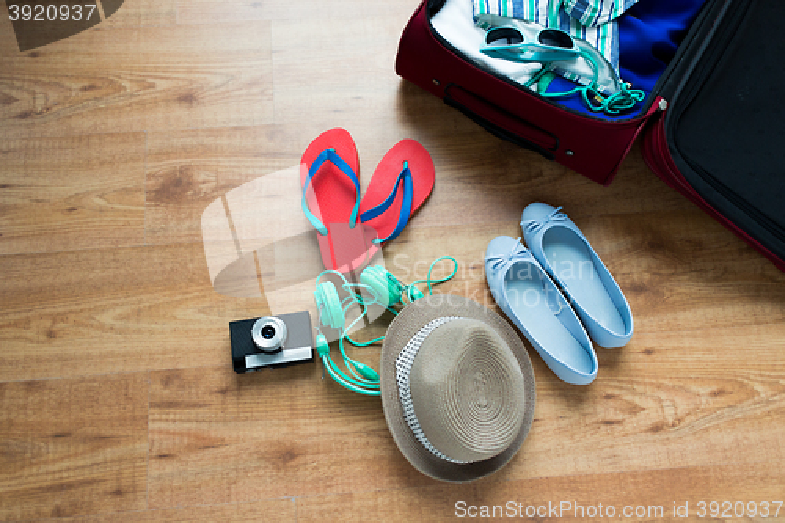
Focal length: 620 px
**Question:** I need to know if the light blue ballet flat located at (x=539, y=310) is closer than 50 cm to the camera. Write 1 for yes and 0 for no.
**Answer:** 0

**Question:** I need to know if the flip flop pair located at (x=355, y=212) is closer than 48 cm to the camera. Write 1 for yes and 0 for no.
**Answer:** 0

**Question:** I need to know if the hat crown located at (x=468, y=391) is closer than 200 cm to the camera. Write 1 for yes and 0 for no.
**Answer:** 1

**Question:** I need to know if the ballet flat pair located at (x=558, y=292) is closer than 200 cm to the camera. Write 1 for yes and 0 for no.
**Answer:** 1

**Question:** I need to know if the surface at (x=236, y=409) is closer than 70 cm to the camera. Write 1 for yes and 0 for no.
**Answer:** 0

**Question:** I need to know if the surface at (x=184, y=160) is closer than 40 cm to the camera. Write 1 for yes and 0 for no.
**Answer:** 0

